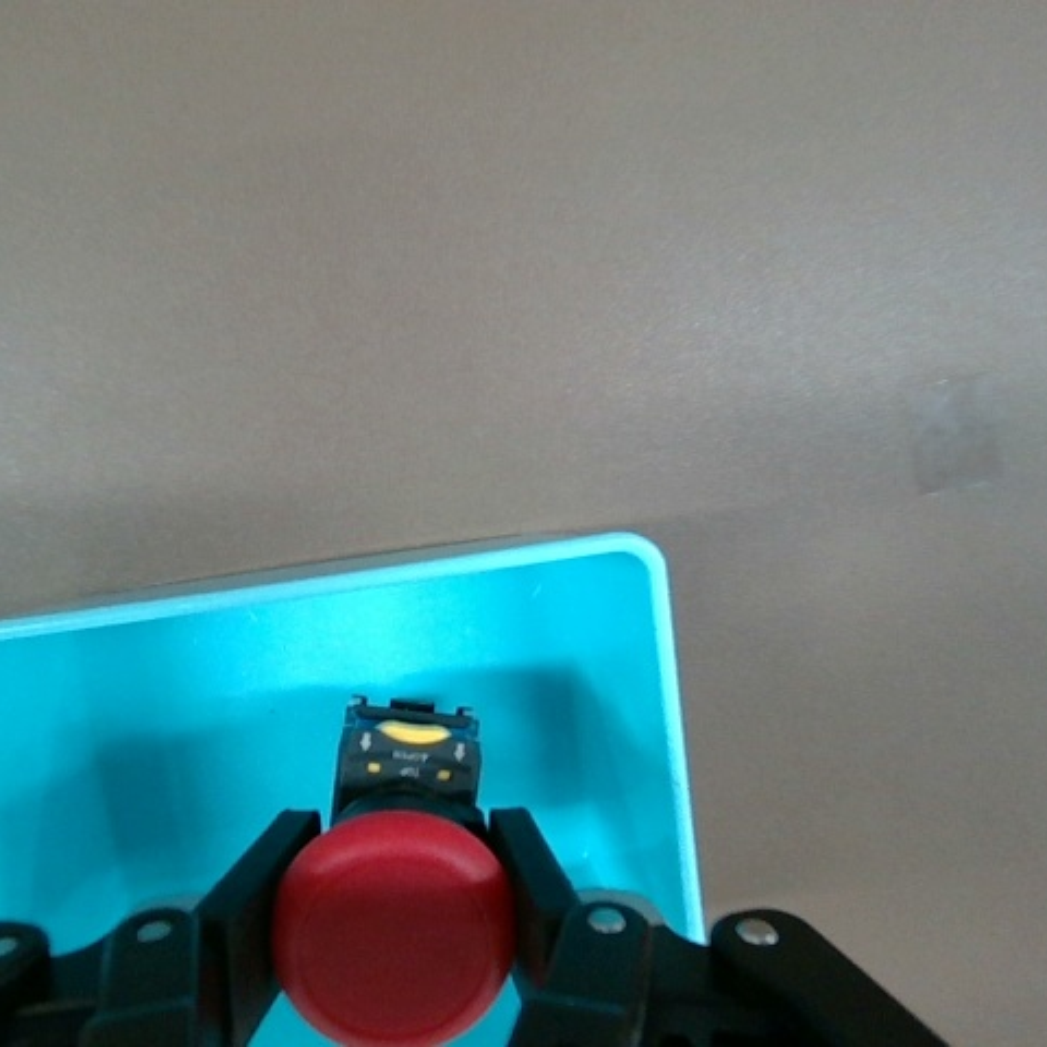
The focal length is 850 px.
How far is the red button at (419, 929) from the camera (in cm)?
12.9
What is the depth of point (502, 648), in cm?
22.3
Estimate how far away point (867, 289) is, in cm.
22.1
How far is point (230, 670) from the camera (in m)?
0.218
